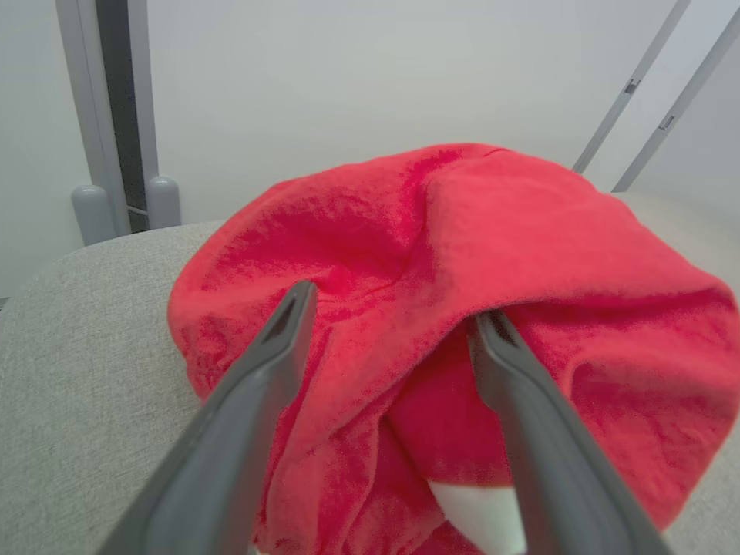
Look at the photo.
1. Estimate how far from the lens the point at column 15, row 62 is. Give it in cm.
36.4
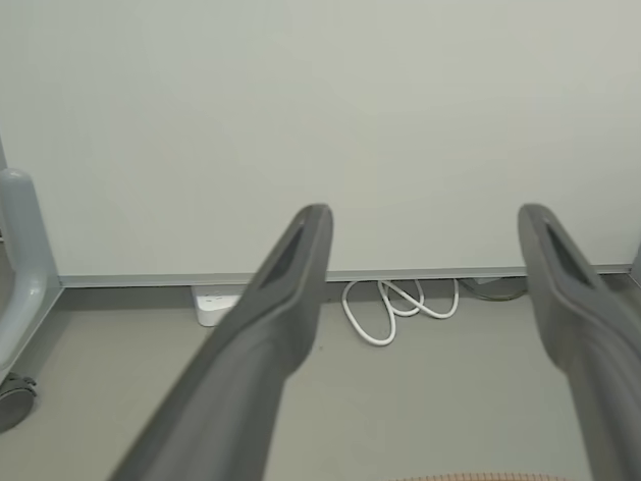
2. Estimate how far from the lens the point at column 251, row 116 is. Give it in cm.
65.4
